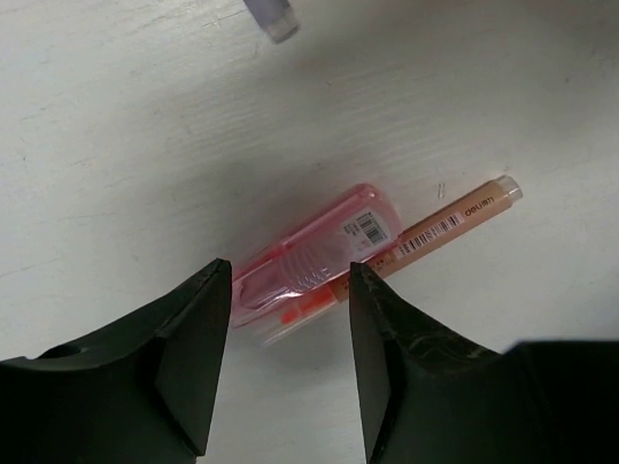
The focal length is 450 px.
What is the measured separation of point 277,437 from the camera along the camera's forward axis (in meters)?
0.23

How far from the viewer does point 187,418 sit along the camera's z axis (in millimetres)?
99

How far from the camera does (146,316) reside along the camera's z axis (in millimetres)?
96

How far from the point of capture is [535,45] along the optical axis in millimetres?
152

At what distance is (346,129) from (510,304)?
0.11 m

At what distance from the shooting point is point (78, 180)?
6.44 inches

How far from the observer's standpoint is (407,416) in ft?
0.22

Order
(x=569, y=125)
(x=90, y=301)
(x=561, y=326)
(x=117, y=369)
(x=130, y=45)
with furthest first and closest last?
(x=561, y=326), (x=90, y=301), (x=569, y=125), (x=130, y=45), (x=117, y=369)

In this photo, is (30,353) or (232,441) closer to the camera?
(30,353)

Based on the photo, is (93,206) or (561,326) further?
(561,326)

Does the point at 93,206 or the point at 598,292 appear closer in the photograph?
the point at 93,206

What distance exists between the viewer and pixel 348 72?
153 mm

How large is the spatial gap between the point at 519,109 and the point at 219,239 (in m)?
0.12

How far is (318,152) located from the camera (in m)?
0.16

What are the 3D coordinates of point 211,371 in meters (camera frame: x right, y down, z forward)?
(-0.027, 0.038, 0.124)

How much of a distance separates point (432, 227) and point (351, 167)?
0.04 meters

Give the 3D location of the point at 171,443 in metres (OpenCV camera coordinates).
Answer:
(-0.027, 0.041, 0.088)

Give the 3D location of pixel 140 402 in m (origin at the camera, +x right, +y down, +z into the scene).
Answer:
(-0.027, 0.027, 0.072)

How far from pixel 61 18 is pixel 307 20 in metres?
0.08

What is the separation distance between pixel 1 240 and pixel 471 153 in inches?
7.21

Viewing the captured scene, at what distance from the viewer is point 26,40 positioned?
0.465 ft

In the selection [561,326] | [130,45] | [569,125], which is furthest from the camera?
[561,326]

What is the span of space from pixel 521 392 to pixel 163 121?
0.479ft
